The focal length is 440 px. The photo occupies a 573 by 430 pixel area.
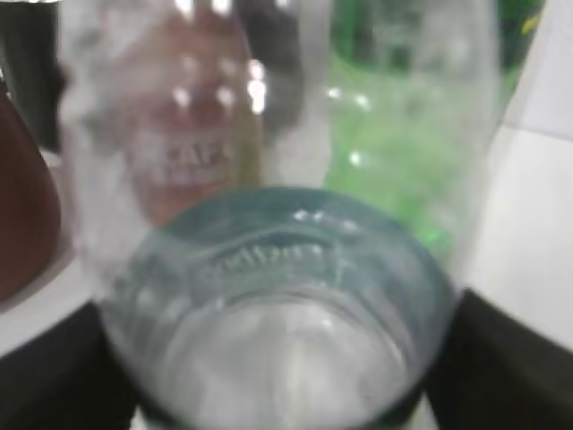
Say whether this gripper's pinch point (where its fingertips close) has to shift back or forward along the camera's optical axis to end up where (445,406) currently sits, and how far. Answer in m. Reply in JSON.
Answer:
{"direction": "back", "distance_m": 0.025}

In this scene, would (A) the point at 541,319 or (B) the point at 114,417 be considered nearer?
(B) the point at 114,417

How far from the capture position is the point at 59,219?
205 mm

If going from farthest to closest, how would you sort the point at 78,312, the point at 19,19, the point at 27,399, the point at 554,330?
the point at 19,19 > the point at 554,330 > the point at 78,312 > the point at 27,399

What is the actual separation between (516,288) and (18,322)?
0.189m

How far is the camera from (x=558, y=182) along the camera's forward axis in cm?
23.9

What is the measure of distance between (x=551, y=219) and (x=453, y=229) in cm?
4.9

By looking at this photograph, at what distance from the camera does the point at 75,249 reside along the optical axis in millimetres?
196

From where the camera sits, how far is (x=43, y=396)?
63 mm

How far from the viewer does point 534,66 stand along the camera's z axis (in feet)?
0.877

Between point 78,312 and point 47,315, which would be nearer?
point 78,312

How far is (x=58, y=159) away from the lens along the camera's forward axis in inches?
9.87

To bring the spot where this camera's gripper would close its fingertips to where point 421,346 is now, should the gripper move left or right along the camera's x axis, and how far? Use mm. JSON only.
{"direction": "right", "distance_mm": 34}

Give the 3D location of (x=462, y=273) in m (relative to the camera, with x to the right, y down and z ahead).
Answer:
(0.071, 0.031, 0.182)

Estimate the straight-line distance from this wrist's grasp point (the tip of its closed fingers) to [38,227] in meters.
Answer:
0.119

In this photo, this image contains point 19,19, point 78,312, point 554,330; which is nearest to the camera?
point 78,312

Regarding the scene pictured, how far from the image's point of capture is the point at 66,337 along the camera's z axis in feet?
0.262

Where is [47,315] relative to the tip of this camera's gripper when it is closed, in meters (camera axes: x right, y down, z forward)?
(-0.089, 0.018, 0.044)

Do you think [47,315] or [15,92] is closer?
[47,315]

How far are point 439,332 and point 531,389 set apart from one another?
0.112 feet

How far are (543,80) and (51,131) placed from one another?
0.955 ft

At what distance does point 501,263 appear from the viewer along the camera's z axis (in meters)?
0.186

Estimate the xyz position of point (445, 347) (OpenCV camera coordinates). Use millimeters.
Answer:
(34, 32, 96)

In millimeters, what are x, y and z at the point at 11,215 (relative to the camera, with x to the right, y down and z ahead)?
(-103, 6, 165)

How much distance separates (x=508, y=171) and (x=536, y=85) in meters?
0.065

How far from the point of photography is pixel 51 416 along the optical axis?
65 millimetres
